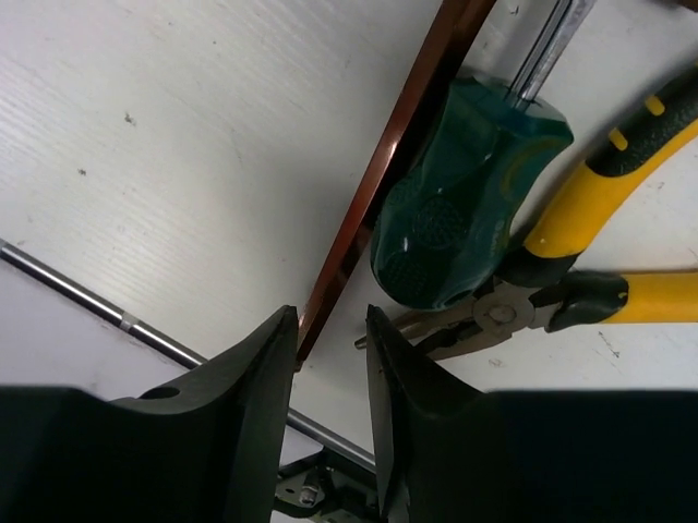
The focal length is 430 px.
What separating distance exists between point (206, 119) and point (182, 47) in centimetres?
2.0

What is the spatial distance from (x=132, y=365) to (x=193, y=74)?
0.557 feet

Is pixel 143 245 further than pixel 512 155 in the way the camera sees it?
Yes

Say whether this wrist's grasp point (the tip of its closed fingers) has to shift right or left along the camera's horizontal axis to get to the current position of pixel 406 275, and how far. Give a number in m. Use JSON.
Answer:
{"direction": "right", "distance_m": 0.021}

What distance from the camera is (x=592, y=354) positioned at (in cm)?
15.4

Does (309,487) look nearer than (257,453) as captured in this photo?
No

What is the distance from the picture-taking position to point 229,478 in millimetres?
69

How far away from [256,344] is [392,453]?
0.046 m

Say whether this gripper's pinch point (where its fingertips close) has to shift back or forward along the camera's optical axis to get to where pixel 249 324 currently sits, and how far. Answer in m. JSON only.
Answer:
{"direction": "forward", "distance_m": 0.038}

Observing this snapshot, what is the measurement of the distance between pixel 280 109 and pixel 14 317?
20.2 cm

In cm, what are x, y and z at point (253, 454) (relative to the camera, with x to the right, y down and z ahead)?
(-1.9, 3.8, 8.5)

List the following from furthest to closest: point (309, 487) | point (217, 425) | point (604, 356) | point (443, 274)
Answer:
1. point (309, 487)
2. point (604, 356)
3. point (443, 274)
4. point (217, 425)

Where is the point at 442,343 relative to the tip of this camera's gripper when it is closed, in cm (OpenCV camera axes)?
(4.0, 1.1, 0.6)

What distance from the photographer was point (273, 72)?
114mm

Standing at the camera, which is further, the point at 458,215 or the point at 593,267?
the point at 593,267

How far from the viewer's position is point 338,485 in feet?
0.881

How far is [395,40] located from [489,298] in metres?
0.079

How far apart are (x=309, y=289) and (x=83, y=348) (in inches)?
5.83

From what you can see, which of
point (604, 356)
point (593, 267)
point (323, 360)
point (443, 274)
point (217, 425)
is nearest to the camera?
point (217, 425)

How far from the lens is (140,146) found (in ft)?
0.455

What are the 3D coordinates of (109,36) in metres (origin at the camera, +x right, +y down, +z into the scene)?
(-0.066, -0.064, 0.117)

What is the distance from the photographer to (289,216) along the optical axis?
144 millimetres

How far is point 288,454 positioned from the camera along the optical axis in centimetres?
25.8

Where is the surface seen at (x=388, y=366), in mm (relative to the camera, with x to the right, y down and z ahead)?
(9, 21, 92)

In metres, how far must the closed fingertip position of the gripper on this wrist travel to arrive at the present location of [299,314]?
0.030

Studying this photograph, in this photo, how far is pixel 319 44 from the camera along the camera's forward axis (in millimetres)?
107

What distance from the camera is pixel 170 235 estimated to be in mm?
163
